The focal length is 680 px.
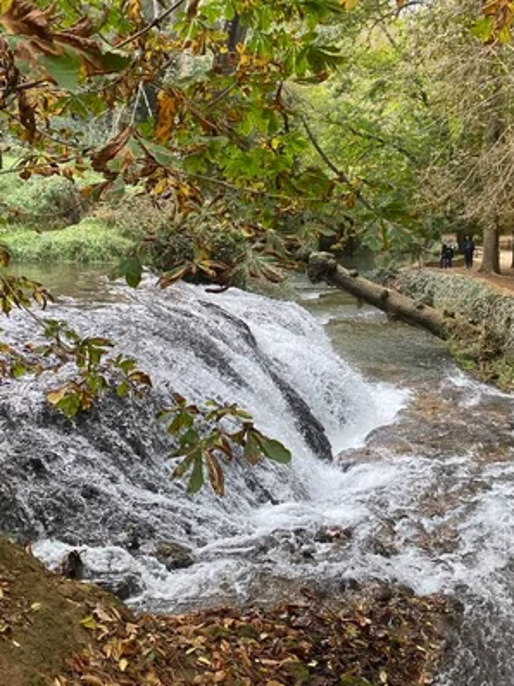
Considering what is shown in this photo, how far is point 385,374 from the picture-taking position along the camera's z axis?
525 inches

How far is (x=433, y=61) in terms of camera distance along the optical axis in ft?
46.3

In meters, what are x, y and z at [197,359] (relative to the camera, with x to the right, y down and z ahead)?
(-0.79, 0.21, 9.14)

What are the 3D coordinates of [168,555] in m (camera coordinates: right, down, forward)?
(-0.74, 1.77, 5.79)

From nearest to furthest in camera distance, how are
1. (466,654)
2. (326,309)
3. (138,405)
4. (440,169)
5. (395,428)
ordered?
(466,654)
(138,405)
(395,428)
(440,169)
(326,309)

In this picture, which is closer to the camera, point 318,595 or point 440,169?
point 318,595

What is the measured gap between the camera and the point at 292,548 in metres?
6.27

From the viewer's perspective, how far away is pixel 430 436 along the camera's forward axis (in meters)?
9.78

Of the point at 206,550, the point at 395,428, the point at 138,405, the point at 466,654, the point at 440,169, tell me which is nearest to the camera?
the point at 466,654

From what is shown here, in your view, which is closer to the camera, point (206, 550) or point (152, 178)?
point (152, 178)

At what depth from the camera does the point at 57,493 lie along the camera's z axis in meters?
5.93

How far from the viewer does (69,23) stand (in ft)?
8.86

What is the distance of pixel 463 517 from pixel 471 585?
1351mm

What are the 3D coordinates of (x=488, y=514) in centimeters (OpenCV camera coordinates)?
(248, 183, 722)

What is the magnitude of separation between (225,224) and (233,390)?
6480 mm

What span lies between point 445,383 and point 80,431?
8138 mm

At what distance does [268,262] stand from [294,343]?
973cm

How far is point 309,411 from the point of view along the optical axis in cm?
1006

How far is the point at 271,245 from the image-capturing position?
2528mm

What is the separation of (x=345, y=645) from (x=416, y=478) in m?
3.62

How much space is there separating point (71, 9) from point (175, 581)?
4.32m

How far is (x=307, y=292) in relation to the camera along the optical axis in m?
23.0

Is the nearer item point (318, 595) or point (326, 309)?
point (318, 595)
